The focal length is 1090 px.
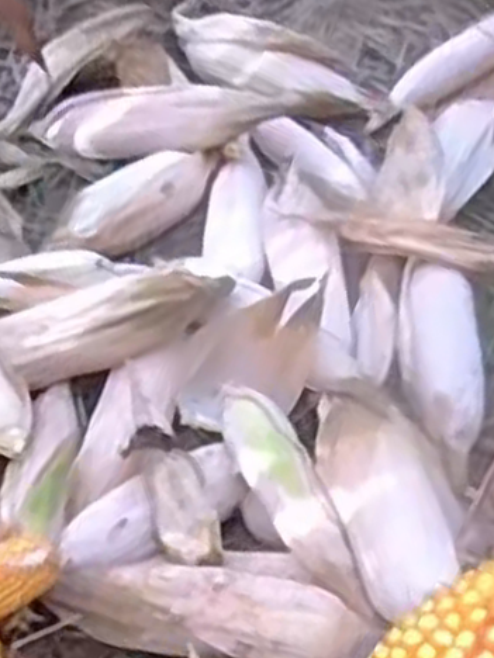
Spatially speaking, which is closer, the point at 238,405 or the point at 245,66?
the point at 238,405

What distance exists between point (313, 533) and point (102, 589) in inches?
6.80

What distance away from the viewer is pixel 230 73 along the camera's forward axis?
4.349ft

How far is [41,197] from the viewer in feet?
3.925

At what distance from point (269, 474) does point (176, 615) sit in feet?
0.511

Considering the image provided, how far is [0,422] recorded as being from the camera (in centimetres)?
92.3

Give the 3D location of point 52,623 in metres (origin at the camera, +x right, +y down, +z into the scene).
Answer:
(-0.149, 0.226, 0.812)

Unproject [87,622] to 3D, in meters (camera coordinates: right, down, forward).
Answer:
(-0.122, 0.226, 0.816)

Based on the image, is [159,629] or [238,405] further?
[238,405]

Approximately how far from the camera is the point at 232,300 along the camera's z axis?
1.018m

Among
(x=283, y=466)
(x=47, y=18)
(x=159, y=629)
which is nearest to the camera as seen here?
(x=159, y=629)

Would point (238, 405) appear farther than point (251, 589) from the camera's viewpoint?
Yes

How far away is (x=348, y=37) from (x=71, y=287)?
592mm

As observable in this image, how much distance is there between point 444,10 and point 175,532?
900 millimetres

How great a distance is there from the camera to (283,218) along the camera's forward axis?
112.9cm

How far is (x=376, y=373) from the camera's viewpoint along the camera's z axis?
105.2 cm

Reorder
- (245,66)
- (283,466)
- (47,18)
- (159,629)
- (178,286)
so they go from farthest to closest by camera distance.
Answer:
(47,18)
(245,66)
(178,286)
(283,466)
(159,629)

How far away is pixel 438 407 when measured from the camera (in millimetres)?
1003

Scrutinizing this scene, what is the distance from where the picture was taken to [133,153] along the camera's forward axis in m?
1.230

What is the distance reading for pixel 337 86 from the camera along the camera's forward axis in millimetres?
1317

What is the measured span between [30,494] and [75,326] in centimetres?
16.5

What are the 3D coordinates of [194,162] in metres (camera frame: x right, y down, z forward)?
(-0.057, -0.176, 1.189)

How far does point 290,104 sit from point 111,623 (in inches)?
23.56
